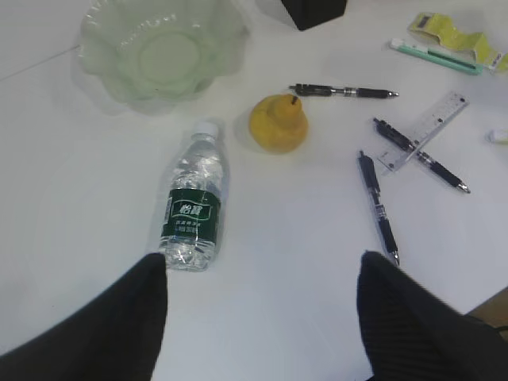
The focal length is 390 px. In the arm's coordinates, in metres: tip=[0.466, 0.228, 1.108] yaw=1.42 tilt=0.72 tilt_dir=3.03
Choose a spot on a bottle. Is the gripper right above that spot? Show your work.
Bottle: pixel (187, 245)
Spot straight below the gripper: (266, 308)
Gap right in the image ≈ -0.083 m
Gap up in the image ≈ 0.060 m
Image right, in the arm's axes = (cos(yaw), sin(yaw)) = (cos(1.42), sin(1.42)) = (0.150, 0.989)
Image up, in the arm's axes = (-sin(yaw), cos(yaw)) = (-0.989, 0.150)
Move = gap right × image right + gap up × image up = -0.083 × (0.150, 0.989) + 0.060 × (-0.989, 0.150) = (-0.072, -0.073) m
Target = tip + move = (0.466, 0.228) + (-0.072, -0.073) = (0.394, 0.155) m
Length of the move = √((-0.072)² + (-0.073)²) = 0.103 m
Lined up (within 0.02 m)? 0.103 ≥ 0.02, so no
